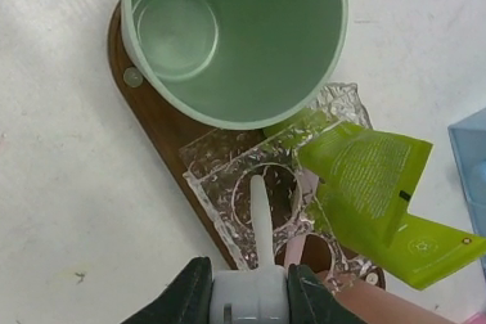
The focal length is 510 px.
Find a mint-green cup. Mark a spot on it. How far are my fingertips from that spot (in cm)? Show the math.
Where the fingertips would meet: at (248, 273), depth ≈ 14.9 cm
Mint-green cup: at (233, 4), depth ≈ 27.7 cm
Ahead = object depth - fingertip depth = 27.7 - 14.9 = 12.8 cm
Right of the fingertips ≈ -1.1 cm
Down from the fingertips ≈ -13.1 cm
Total distance = √(ahead² + right² + down²) = √(12.8² + (-1.1)² + (-13.1)²) = 18.3 cm
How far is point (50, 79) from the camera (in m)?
0.31
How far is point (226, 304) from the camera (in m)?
0.13
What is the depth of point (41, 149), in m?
0.32
